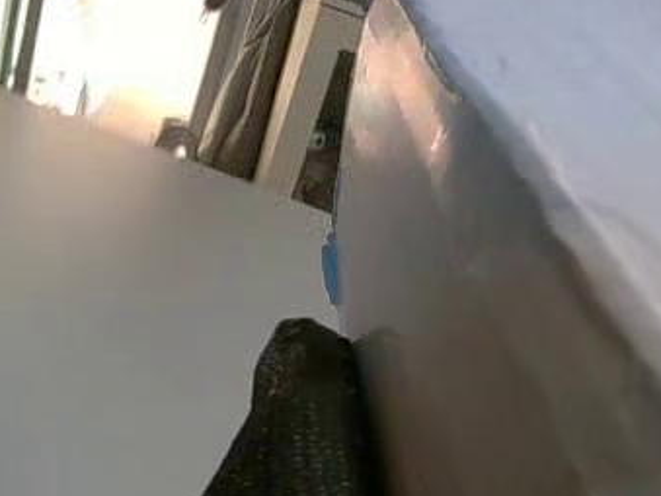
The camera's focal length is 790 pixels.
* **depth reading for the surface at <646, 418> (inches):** 2.0
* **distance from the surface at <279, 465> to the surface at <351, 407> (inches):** 0.4
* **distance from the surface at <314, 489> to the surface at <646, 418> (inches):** 1.0
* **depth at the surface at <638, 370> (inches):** 2.1
